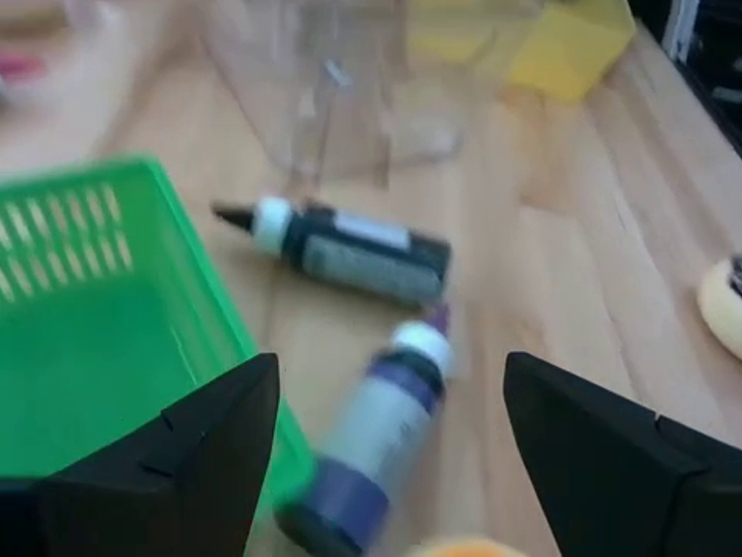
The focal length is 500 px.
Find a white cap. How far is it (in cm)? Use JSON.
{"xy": [275, 211], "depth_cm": 24.0}
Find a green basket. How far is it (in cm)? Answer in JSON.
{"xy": [45, 317], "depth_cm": 21.3}
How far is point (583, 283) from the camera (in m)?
0.29
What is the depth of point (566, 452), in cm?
8.3
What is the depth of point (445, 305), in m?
0.25
